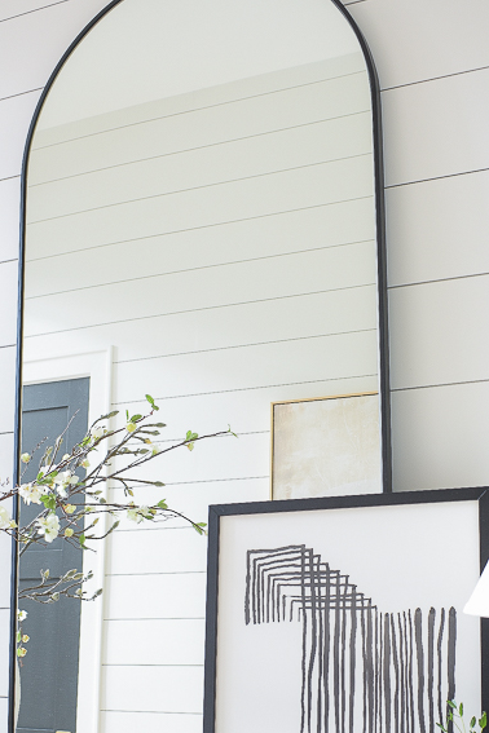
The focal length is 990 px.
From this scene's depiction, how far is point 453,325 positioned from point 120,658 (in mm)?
712

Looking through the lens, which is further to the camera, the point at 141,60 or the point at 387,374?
the point at 141,60

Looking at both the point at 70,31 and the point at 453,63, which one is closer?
the point at 453,63

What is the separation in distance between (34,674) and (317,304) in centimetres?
76

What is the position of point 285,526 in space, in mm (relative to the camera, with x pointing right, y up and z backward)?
(58, -228, -1400)

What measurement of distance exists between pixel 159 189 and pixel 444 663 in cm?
88

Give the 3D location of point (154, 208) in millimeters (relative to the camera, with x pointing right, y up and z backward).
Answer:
(-147, 254, -1661)

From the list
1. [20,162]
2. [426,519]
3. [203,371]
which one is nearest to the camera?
[426,519]

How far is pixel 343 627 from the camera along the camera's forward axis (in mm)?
1306

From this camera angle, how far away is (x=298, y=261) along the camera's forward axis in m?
1.52

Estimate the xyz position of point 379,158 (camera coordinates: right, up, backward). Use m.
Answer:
(0.20, 0.30, -1.50)

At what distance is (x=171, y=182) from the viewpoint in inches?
65.3

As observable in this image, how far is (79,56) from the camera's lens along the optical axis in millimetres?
1811

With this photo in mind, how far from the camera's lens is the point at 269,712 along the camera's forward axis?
1320 millimetres

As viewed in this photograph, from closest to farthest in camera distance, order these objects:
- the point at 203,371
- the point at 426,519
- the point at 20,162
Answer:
the point at 426,519 → the point at 203,371 → the point at 20,162

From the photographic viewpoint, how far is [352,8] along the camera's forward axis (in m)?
1.60

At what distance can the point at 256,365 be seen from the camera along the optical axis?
1.52m

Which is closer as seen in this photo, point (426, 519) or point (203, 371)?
point (426, 519)

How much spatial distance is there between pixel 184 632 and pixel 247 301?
1.69ft

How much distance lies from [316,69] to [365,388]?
19.9 inches

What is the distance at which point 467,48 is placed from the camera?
59.4 inches

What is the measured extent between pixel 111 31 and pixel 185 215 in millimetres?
388

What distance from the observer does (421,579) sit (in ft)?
4.22
